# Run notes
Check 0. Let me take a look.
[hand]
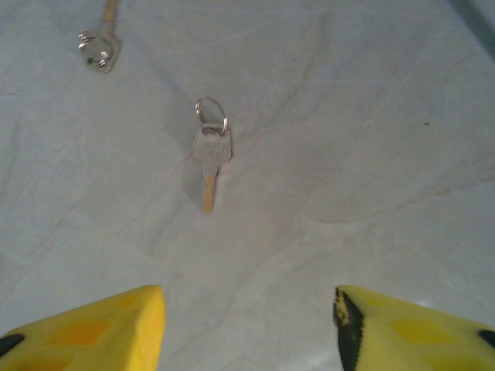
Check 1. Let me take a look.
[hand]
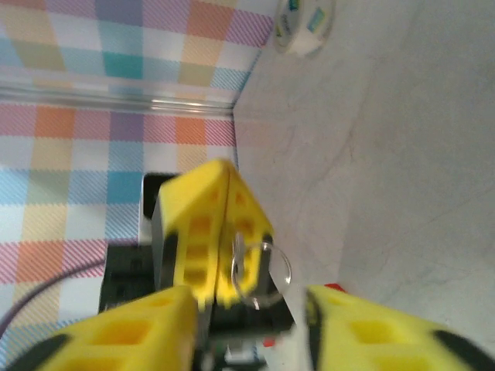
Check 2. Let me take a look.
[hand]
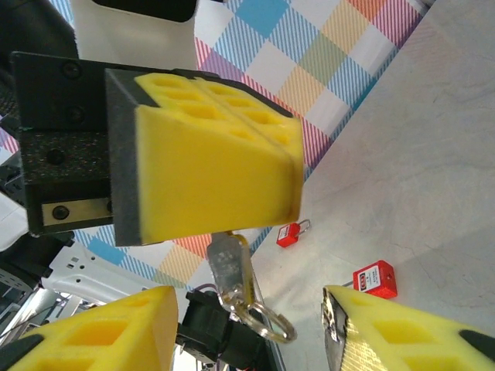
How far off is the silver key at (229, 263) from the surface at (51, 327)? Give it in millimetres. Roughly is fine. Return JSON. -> {"result_mm": 46}
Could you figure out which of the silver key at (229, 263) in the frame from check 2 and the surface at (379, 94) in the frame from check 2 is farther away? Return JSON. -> {"result": "surface at (379, 94) in the frame from check 2"}
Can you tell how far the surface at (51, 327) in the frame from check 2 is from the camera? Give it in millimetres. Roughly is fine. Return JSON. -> {"result_mm": 67}
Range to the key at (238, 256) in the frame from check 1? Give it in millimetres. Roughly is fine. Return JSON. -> {"result_mm": 137}
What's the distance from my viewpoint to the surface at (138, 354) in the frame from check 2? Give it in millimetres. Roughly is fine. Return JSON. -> {"result_mm": 63}
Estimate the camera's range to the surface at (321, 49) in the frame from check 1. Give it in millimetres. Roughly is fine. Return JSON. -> {"result_mm": 445}
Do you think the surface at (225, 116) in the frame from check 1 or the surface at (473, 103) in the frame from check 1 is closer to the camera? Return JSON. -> {"result": "surface at (473, 103) in the frame from check 1"}
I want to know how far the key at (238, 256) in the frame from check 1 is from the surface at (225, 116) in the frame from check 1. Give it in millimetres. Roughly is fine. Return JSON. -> {"result_mm": 840}
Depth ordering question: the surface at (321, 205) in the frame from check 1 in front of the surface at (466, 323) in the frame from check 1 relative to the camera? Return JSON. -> {"result": false}
